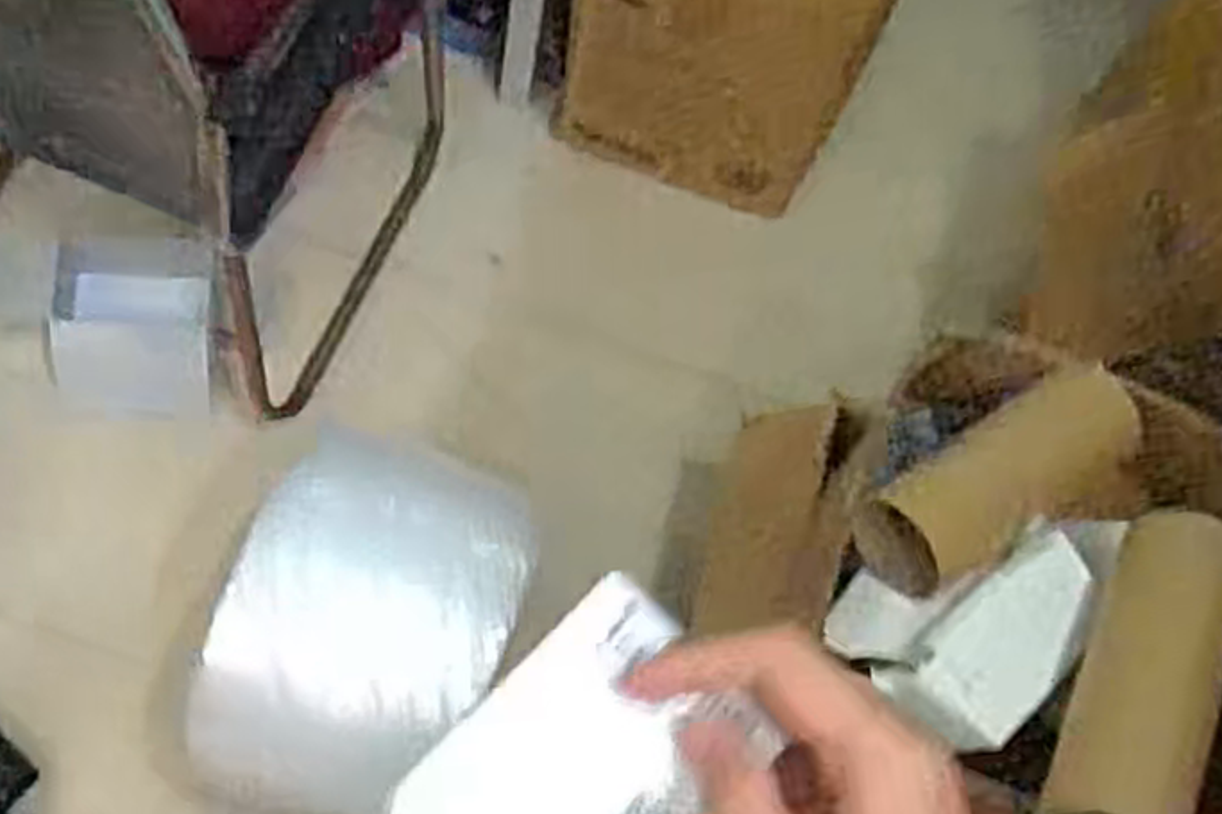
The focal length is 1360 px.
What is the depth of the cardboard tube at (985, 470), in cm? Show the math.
Endpoints: (879, 576), (1136, 401)
Real span ≈ 24.1 cm
Span in the image = √((1136 - 879)² + (576 - 401)²) = 311 px
Distance from the camera = focal length · real span / span in the image = 1360 · 24.1 / 311 = 105.4 cm
